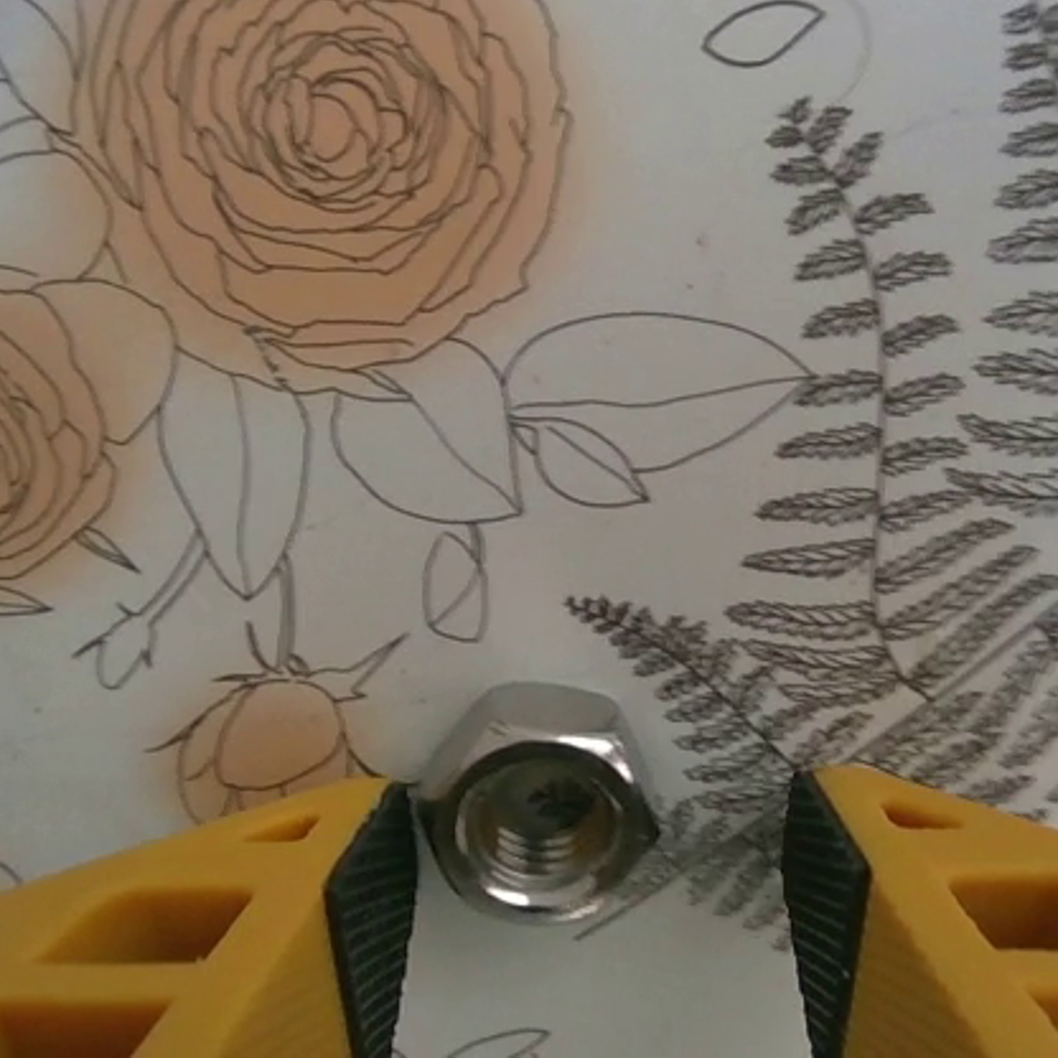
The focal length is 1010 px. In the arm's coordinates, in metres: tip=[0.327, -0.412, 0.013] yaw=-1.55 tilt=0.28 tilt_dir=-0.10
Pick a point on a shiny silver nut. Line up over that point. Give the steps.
Shiny silver nut: at (535, 799)
Where the gripper would land: (599, 821)
Gap right in the picture ≈ -0.006 m
Gap up in the picture ≈ 0.003 m
Picture right, in the arm's axes = (cos(yaw), sin(yaw)) = (cos(-1.55), sin(-1.55)) = (0.021, -1.000)
Picture up, in the arm's axes = (-sin(yaw), cos(yaw)) = (1.000, 0.021)
Move = gap right * picture right + gap up * picture up = -0.006 * (0.021, -1.000) + 0.003 * (1.000, 0.021) = (0.003, 0.006) m
Target = tip + move = (0.327, -0.412) + (0.003, 0.006) = (0.330, -0.406) m
Length of the move = sqrt(0.003^2 + 0.006^2) = 0.007 m
Lined up before the move (within 0.02 m)? 0.007 < 0.02, so yes
